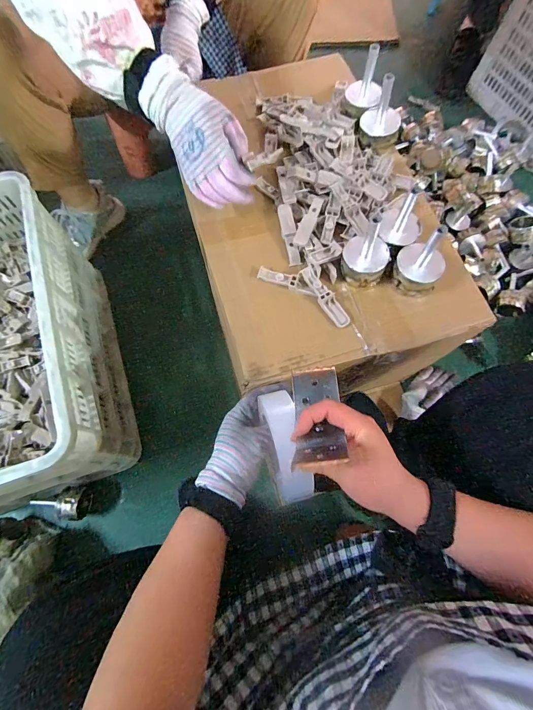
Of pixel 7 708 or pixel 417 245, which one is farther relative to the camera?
pixel 417 245

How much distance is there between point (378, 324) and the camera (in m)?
0.47

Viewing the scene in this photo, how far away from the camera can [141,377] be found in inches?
31.43

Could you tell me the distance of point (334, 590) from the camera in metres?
0.37

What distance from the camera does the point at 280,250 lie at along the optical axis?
1.723ft

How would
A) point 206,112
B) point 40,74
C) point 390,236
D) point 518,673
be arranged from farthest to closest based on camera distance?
point 40,74, point 390,236, point 206,112, point 518,673

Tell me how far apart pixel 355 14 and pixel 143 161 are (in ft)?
3.97

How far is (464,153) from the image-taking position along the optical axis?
101.6 centimetres

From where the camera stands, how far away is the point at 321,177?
1.747 feet

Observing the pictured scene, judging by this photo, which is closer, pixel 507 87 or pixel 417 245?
pixel 417 245

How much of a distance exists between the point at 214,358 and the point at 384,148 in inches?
21.59

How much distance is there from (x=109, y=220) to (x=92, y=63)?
0.51m

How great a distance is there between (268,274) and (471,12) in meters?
1.30

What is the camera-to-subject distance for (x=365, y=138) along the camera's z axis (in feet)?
1.83

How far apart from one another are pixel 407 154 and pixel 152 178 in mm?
752

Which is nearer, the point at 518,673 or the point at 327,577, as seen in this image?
the point at 518,673

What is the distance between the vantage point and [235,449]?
1.265ft

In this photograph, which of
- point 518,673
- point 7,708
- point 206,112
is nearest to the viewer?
point 518,673

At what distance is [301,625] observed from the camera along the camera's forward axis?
0.36 meters

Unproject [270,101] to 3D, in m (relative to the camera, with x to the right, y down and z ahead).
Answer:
(0.007, -0.453, 0.611)

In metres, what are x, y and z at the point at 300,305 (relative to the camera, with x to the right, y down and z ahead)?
(0.048, -0.070, 0.484)

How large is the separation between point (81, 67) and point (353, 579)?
27.76 inches

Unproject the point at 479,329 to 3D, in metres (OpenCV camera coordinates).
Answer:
(0.294, -0.035, 0.472)
